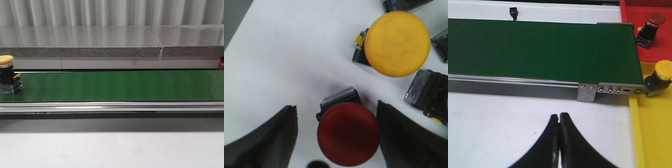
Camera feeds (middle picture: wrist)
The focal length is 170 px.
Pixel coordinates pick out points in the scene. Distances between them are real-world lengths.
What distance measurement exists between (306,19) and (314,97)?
0.080m

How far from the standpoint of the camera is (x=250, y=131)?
0.180 metres

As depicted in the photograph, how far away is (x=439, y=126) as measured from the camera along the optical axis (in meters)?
0.183

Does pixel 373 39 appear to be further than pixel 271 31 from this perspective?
No

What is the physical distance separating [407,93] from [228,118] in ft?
0.609

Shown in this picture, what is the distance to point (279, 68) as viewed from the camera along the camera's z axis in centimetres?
17.7

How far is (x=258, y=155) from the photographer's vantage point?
0.062 metres

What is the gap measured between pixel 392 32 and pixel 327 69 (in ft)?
0.294

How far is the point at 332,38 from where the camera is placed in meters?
0.176

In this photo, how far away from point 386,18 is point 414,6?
61mm

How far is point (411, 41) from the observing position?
0.101 metres

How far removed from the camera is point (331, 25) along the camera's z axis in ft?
0.576

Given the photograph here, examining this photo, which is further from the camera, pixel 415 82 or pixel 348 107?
pixel 415 82

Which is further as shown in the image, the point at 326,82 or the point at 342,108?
the point at 326,82

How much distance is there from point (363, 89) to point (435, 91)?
6.7 cm

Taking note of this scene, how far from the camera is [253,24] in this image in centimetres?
17.5

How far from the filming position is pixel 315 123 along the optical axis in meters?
0.181

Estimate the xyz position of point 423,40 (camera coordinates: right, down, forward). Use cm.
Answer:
(5.1, -2.1, 10.1)

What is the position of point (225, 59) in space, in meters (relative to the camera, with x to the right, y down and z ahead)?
(-0.112, -0.017, 0.177)

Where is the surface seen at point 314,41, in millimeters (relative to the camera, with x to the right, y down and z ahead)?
(-22, -36, 176)

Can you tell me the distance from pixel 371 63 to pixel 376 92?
8.0 centimetres
